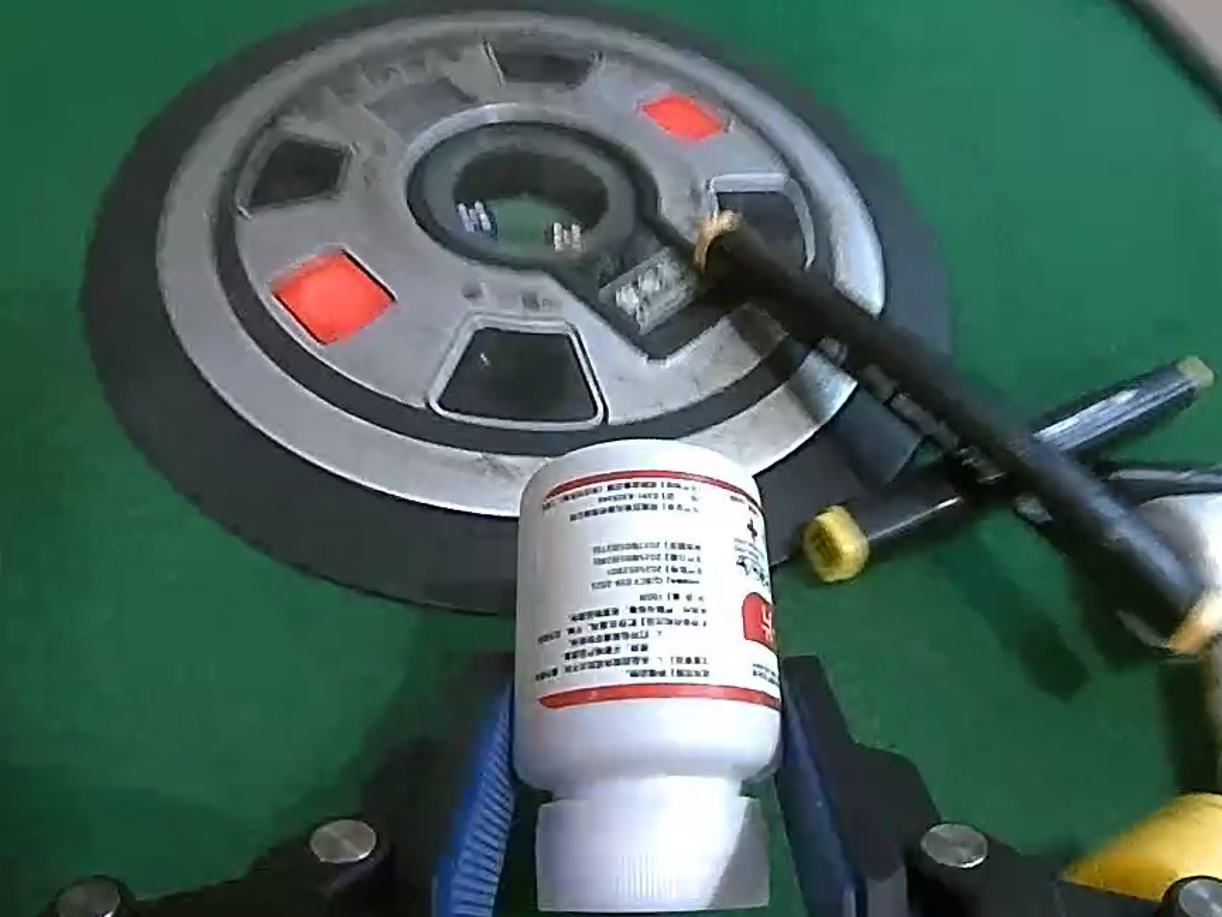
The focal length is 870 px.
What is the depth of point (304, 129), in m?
0.227
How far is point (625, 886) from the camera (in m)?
0.098
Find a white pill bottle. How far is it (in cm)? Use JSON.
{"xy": [650, 608], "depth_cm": 11.5}
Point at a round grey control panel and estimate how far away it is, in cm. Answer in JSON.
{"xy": [516, 269], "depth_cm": 21.0}
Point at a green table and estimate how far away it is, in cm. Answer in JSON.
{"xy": [92, 43], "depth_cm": 24.2}
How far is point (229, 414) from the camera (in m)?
0.173
